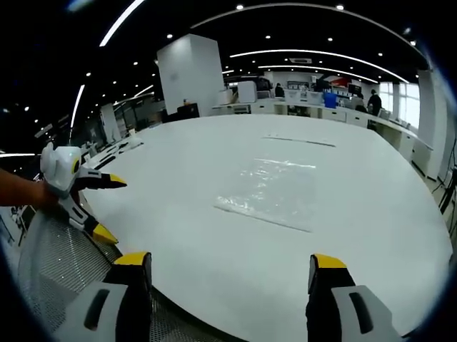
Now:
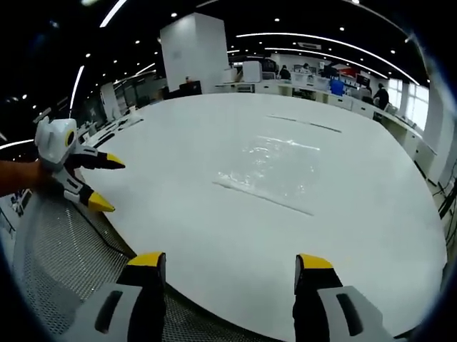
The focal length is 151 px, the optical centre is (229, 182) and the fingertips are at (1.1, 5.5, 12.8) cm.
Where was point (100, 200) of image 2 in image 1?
[104, 233]
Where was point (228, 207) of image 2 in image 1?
[228, 230]
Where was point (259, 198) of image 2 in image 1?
[259, 220]
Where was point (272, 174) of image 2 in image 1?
[271, 196]
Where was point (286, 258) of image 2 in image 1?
[288, 275]
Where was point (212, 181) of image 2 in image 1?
[211, 205]
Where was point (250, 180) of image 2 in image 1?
[250, 203]
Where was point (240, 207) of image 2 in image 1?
[240, 229]
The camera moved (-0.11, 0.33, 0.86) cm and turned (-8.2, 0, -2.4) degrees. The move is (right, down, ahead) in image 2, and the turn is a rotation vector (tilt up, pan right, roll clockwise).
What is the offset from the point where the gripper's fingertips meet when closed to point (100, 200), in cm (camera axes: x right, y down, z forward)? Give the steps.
Match in image 1: (104, 233)
Lens distortion: too large to triangulate
Depth ≈ 17.3 cm
Right of the camera ≈ -20.5 cm
Down from the camera ≈ 2.9 cm
From the fingertips = (right, down, depth) − fingertips = (-20.5, 2.9, 17.3) − (1.1, 5.5, 12.8) = (-21.6, -2.6, 4.5) cm
Between the fingers? no
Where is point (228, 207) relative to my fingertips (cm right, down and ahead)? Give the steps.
Match in image 1: (228, 230)
Lens distortion: small
Without the rotation = (228, 230) rotated by (8.2, 0, 2.4) degrees = (227, 207)
Disparity in x = 227 − 228 = -1 px, too small to triangulate
Depth ≈ 21.9 cm
Right of the camera ≈ -0.2 cm
Down from the camera ≈ 3.8 cm
From the fingertips = (right, down, depth) − fingertips = (-0.2, 3.8, 21.9) − (1.1, 5.5, 12.8) = (-1.3, -1.7, 9.1) cm
Between the fingers? no
